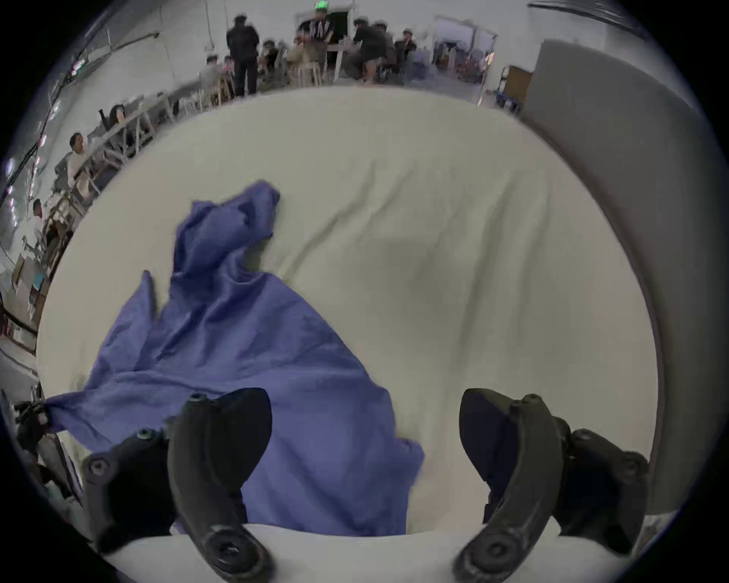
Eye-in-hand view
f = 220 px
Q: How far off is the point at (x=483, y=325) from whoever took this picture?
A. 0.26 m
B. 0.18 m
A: B. 0.18 m
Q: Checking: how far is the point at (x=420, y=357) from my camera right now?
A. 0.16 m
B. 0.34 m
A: A. 0.16 m
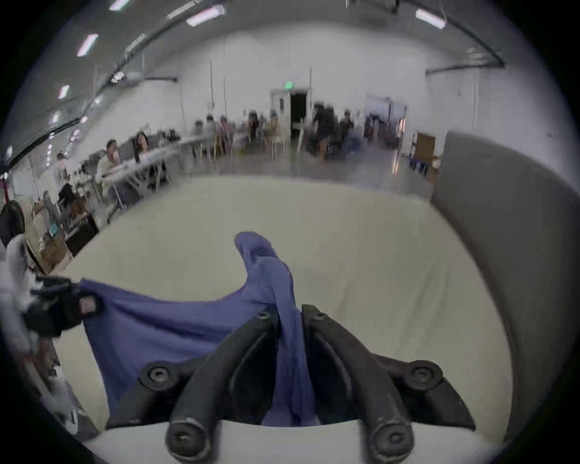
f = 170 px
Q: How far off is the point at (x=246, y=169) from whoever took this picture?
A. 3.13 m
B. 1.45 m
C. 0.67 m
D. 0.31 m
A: A. 3.13 m
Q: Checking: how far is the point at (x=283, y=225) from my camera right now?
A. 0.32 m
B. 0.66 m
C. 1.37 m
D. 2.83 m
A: B. 0.66 m
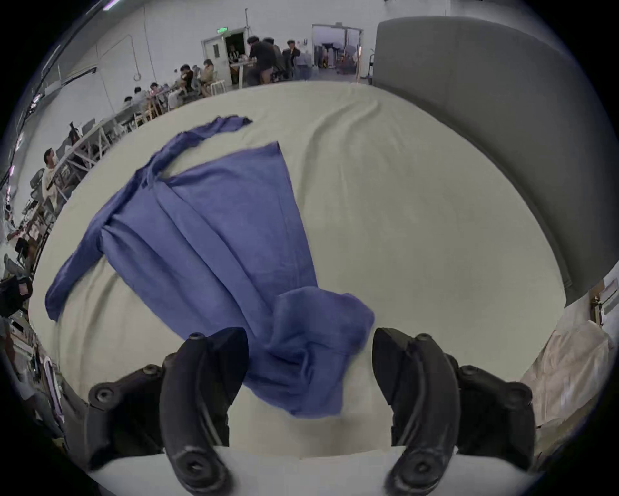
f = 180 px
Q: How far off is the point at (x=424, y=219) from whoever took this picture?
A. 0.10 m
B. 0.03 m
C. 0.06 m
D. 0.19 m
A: D. 0.19 m
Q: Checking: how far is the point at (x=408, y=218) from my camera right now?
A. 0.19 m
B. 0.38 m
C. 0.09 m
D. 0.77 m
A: A. 0.19 m
